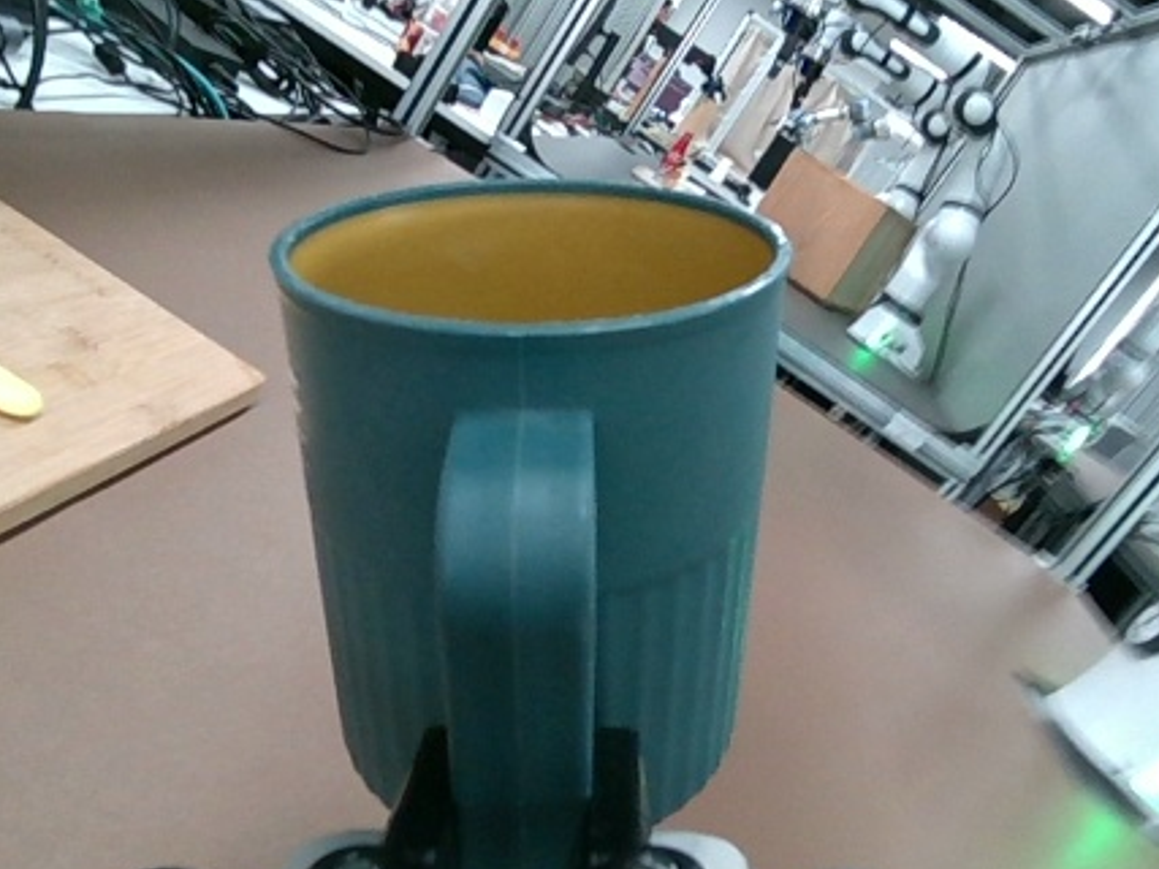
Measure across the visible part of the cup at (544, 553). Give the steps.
Real span ≈ 6.6 cm
Endpoints: (321, 587), (755, 522)
Span in the image = √((755 − 321)² + (587 − 522)²) = 439 px
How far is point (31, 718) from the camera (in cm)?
31.4
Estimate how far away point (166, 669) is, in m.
0.363
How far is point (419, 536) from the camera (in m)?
0.137
